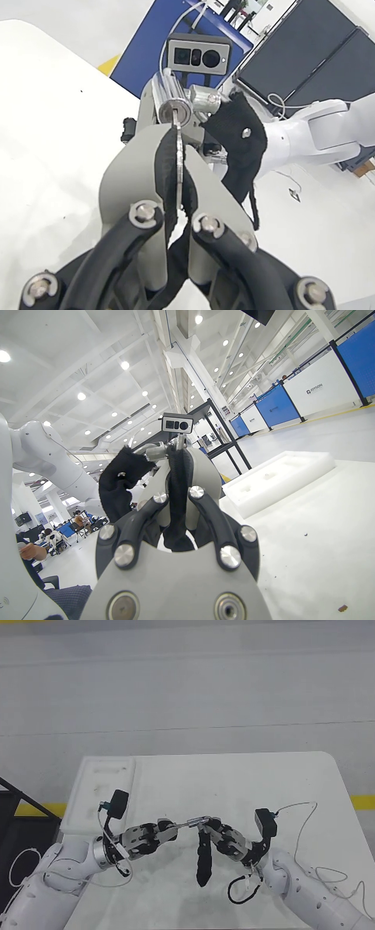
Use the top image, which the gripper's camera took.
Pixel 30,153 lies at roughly 40.1 centimeters from the camera.
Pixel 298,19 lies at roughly 353.8 centimeters from the camera.
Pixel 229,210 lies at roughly 9.9 centimeters from the camera.
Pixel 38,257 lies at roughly 30.9 centimeters from the camera.
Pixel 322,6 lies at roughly 343.9 centimeters from the camera.
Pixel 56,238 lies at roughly 33.8 centimeters from the camera.
